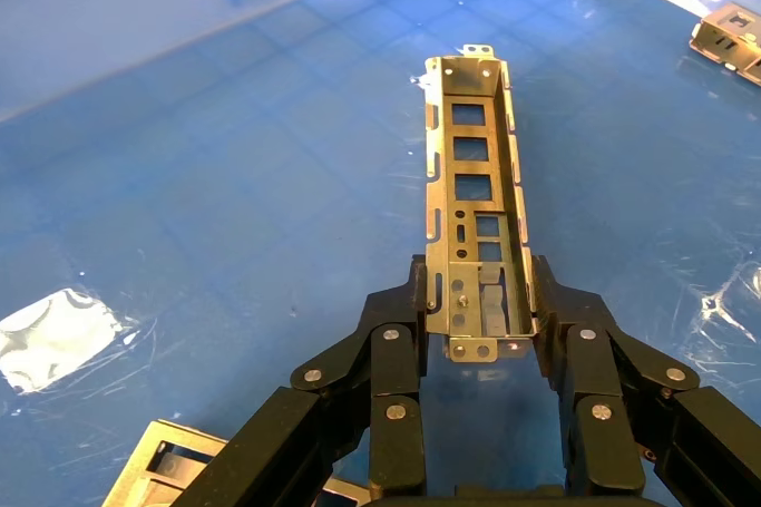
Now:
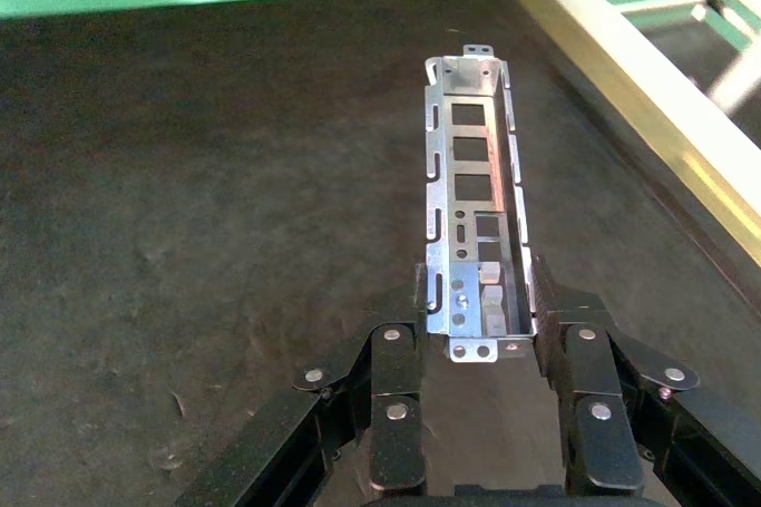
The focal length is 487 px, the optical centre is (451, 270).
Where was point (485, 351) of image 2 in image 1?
moved
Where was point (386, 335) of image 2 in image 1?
on the gripper
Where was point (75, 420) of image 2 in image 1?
out of view
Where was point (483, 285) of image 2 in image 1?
moved
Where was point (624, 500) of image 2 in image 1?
on the gripper
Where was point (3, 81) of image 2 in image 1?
out of view
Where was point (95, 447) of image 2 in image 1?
out of view
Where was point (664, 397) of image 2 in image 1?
on the gripper
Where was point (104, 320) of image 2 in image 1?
out of view
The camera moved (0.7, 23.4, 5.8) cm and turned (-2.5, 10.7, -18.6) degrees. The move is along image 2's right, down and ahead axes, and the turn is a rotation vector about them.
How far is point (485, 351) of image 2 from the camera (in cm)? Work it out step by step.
In image 1: it moved, so can't triangulate
Estimated depth ≈ 15.0 cm
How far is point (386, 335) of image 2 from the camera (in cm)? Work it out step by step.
In image 1: it moves with the camera, so can't triangulate
Estimated depth ≈ 11.9 cm
